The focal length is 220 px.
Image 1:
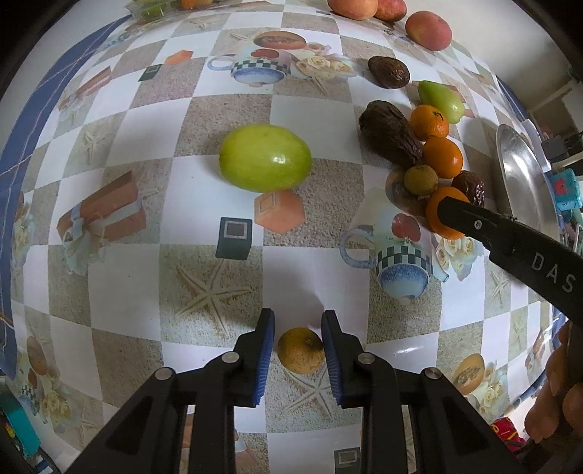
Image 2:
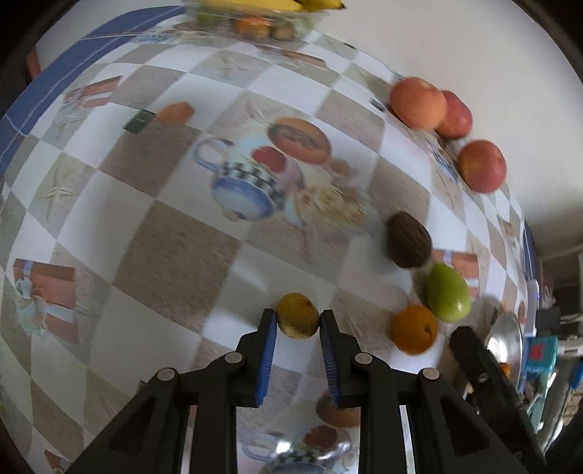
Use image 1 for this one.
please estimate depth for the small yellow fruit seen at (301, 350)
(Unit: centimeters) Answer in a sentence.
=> The distance between the lens and the small yellow fruit seen at (301, 350) is 10.8 cm.
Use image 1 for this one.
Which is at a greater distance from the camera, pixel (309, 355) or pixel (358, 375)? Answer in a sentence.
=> Between pixel (309, 355) and pixel (358, 375), the one lying at greater depth is pixel (309, 355).
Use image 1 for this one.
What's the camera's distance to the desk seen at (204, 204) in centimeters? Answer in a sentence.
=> The depth at the desk seen at (204, 204) is 12.9 cm.
